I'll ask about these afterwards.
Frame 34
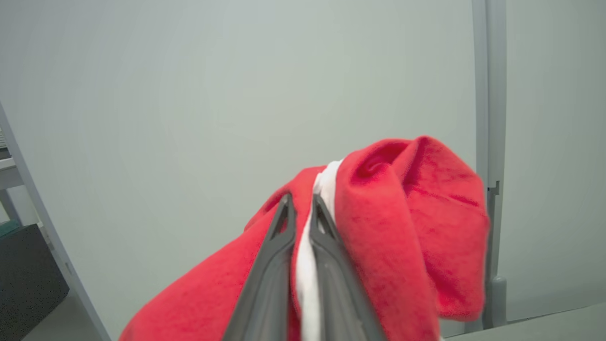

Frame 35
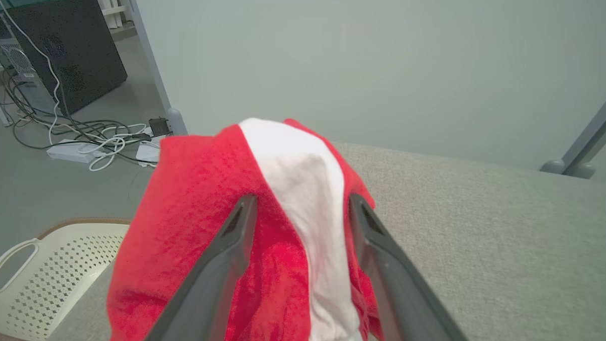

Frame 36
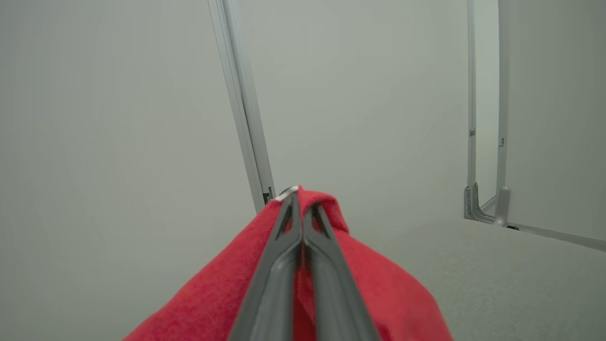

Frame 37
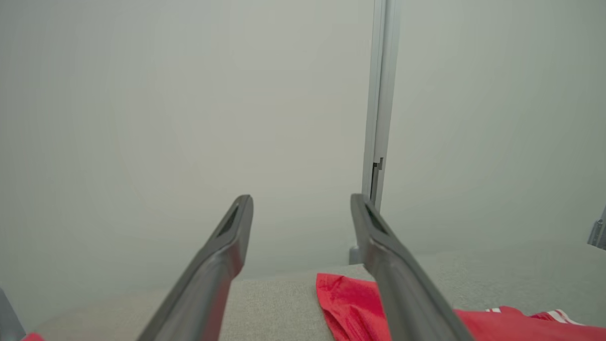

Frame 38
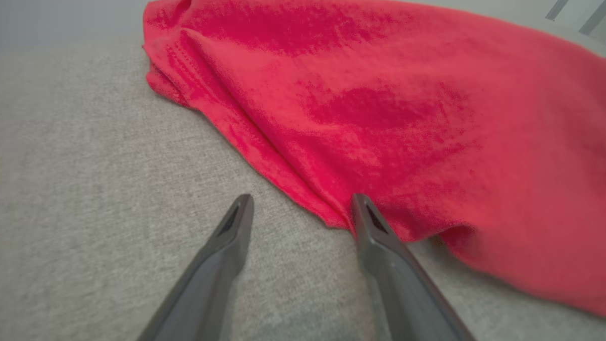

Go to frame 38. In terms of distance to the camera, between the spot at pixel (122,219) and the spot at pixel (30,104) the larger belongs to the spot at pixel (30,104).
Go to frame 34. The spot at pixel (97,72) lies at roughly 0.431m from the camera.
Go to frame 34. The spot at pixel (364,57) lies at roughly 0.460m from the camera.
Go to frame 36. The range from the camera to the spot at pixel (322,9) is 0.669m.
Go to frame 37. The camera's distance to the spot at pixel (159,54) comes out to 0.493m.
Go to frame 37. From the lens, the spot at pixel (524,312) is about 0.316m away.
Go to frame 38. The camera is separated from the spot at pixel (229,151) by 0.117m.
